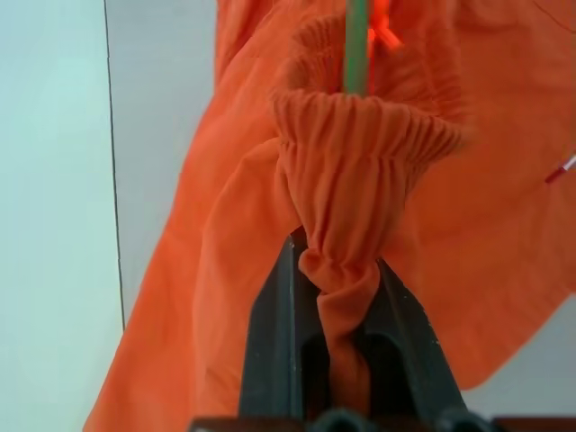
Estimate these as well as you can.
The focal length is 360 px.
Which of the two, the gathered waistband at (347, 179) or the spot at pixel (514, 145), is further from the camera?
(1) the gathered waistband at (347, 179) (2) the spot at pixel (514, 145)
(2)
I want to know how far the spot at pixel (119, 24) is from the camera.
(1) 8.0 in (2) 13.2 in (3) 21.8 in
(2)
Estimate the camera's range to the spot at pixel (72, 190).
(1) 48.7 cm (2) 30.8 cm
(2)
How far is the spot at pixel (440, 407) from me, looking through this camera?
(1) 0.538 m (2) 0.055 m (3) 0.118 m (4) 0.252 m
(2)
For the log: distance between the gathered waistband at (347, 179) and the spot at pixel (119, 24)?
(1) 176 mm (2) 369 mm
(2)
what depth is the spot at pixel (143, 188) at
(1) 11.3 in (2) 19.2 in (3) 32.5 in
(1)
